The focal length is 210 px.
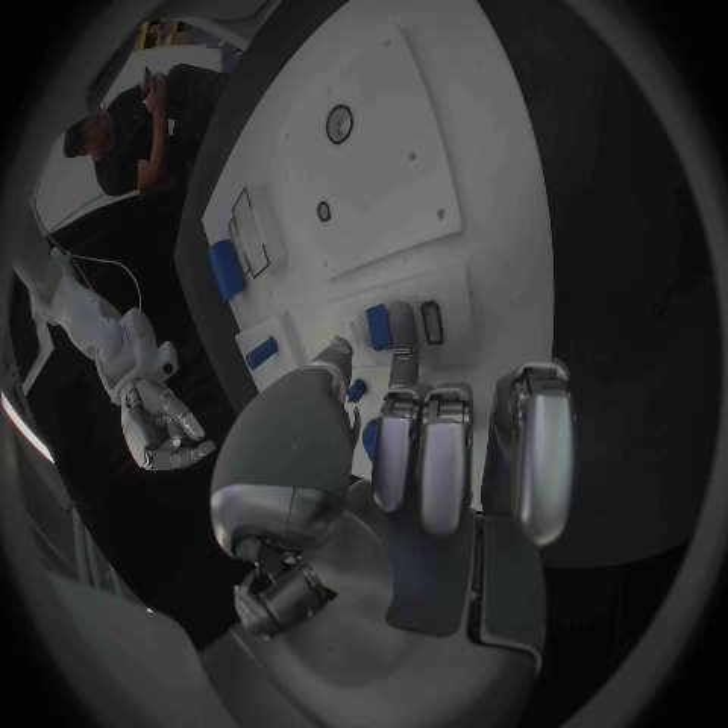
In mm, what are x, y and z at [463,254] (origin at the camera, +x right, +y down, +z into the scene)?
(56, -52, 107)

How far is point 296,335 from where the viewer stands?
0.225m

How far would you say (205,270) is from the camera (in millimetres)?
325

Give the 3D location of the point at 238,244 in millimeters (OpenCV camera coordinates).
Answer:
(-147, -111, 196)

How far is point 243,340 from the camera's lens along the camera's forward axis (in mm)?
288

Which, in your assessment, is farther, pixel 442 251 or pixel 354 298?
pixel 354 298

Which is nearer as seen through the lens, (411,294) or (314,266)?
(411,294)

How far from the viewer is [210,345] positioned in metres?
0.489

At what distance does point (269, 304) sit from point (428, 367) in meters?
0.192

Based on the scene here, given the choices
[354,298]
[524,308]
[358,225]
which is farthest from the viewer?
[354,298]

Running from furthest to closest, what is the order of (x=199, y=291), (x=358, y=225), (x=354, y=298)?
(x=199, y=291) > (x=354, y=298) > (x=358, y=225)

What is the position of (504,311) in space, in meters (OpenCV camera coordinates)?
(0.082, -0.026, 0.107)

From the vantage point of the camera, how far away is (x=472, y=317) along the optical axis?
0.115 m

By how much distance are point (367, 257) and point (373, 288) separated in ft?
0.062

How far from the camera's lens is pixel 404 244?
11.6 cm

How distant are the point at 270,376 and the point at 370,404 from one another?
0.531 feet

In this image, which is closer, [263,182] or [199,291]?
[263,182]

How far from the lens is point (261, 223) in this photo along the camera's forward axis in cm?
15.9

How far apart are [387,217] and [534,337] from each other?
10.7cm

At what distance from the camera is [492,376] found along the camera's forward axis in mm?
128

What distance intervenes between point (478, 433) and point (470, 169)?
14.9 cm

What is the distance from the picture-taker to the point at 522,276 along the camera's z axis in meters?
0.093

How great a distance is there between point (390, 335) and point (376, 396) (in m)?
0.074
